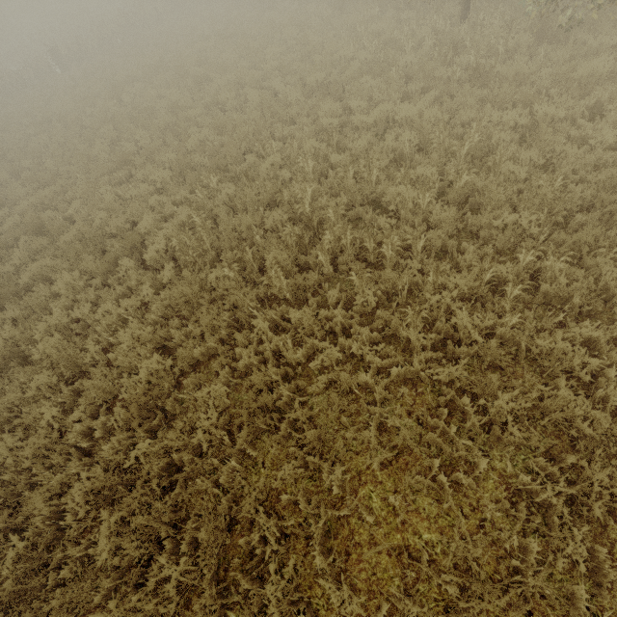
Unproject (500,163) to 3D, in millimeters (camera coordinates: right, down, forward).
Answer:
(3468, -2616, 5562)

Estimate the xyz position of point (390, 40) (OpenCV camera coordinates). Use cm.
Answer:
(282, -914, 1054)

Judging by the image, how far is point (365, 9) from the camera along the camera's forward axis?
12234 mm

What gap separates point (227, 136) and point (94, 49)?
1088 inches

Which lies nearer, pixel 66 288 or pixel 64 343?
pixel 64 343

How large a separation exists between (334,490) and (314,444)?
56cm

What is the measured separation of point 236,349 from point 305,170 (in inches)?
178

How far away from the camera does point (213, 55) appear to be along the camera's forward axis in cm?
1559

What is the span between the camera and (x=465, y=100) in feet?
24.1

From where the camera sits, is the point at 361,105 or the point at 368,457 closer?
the point at 368,457

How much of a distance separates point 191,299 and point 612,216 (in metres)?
7.46

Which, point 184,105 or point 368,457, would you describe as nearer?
point 368,457

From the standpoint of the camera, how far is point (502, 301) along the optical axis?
4.31 m

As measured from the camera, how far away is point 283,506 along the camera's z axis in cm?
396

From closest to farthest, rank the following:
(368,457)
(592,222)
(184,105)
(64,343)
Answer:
(368,457)
(592,222)
(64,343)
(184,105)

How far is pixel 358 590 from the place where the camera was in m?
3.34

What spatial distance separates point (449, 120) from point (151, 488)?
9847 mm

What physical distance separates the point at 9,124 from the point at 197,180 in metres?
18.1

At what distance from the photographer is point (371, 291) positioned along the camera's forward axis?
194 inches

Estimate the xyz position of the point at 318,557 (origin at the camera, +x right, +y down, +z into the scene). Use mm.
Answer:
(111, 2722, 3369)

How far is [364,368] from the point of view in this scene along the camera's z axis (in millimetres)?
4711

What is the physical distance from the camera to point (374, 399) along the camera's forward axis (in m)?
4.42

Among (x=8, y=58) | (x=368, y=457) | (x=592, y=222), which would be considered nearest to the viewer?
(x=368, y=457)
